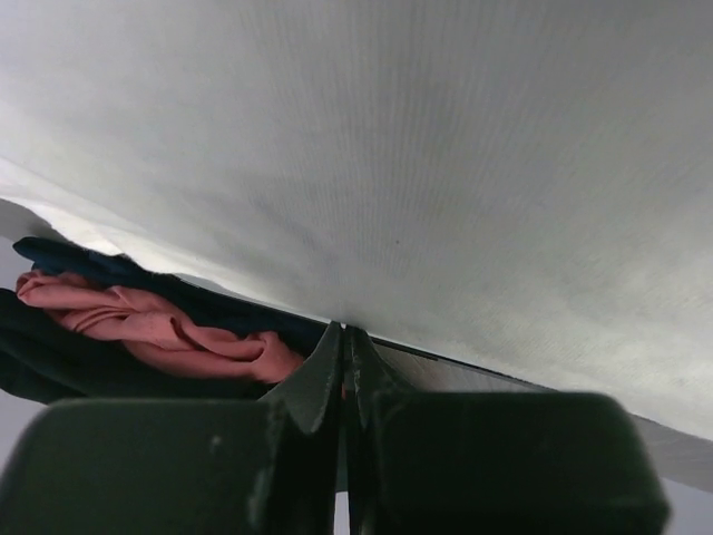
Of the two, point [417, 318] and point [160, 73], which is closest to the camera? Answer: Looking at point [417, 318] and point [160, 73], what sits nearer the lens is point [160, 73].
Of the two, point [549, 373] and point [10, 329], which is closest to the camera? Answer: Looking at point [549, 373] and point [10, 329], what sits nearer the lens is point [549, 373].
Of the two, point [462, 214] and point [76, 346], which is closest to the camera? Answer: Looking at point [462, 214] and point [76, 346], what sits nearer the lens is point [462, 214].
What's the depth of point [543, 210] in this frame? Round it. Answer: Point [543, 210] is at a depth of 6 centimeters.
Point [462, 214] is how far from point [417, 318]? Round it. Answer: Point [417, 318] and point [462, 214] sit about 5 centimeters from each other.
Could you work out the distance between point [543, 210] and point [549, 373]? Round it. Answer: Going straight from point [543, 210] to point [549, 373] covers 8 centimeters.
